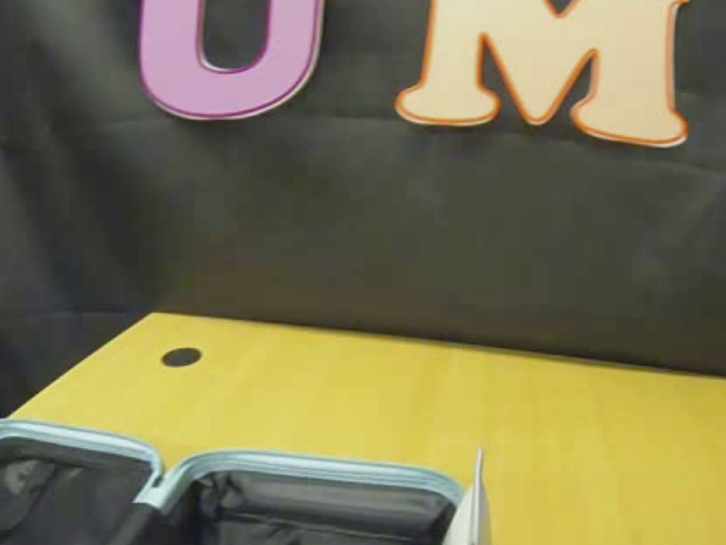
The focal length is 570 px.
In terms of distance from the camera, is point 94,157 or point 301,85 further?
point 94,157

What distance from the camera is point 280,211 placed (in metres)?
0.74

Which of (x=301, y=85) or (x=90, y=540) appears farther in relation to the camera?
(x=301, y=85)

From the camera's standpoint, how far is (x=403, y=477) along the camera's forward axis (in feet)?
1.21

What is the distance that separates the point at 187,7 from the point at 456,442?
0.70 metres

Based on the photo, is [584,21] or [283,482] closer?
[283,482]

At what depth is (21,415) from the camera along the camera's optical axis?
1.899 feet

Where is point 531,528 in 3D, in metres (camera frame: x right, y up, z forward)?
(0.136, -0.234, 0.398)

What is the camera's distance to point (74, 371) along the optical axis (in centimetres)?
69.1

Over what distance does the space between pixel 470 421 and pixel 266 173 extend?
1.423 ft

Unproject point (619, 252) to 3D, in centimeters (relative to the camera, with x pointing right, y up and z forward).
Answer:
(31.0, 4.0, 64.3)

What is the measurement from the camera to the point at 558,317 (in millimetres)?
693

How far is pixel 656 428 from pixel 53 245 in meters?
0.93

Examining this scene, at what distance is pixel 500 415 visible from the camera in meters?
0.57

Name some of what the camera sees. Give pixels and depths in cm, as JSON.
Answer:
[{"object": "yellow wooden table", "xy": [660, 494], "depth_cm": 42.7}]

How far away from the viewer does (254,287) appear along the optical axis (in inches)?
31.09

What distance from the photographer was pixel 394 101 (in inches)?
25.56

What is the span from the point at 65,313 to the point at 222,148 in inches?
16.87
